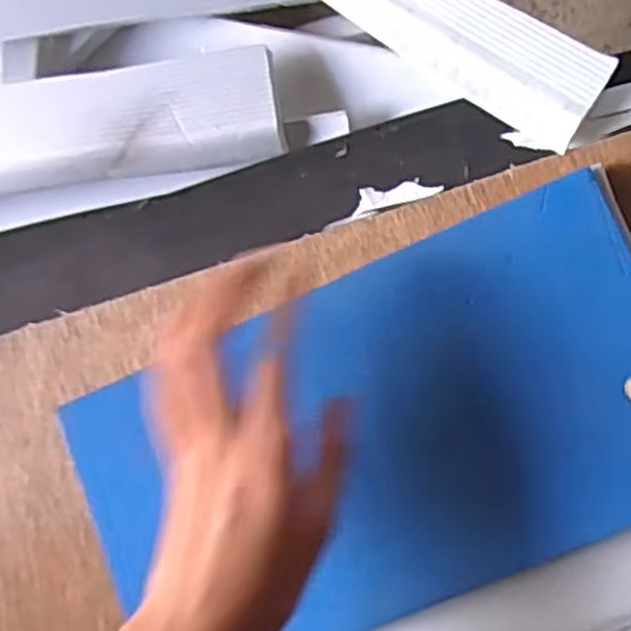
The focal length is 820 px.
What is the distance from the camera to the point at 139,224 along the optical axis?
1.509ft

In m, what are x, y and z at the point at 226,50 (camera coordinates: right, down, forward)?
(-0.050, -0.151, 0.460)

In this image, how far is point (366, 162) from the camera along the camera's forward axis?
0.420m

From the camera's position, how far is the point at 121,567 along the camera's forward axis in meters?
0.423

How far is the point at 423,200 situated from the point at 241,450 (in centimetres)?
15.4

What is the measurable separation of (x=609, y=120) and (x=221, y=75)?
8.49 inches

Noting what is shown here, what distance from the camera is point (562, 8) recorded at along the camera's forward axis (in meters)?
0.443

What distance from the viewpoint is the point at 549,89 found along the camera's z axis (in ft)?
1.223

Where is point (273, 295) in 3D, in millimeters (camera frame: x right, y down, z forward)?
(-17, -10, 356)

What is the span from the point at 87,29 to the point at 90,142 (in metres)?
0.075

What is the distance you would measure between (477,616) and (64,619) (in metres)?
0.217

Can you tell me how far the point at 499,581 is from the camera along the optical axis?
1.267 feet

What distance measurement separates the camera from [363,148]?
16.49 inches

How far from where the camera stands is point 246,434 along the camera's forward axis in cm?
33.6

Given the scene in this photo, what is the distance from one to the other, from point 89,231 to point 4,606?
200mm

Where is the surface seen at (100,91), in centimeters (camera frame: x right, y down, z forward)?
(-12.1, -12.8, 47.3)

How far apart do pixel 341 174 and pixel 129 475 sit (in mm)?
182

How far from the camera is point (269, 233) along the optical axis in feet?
1.428
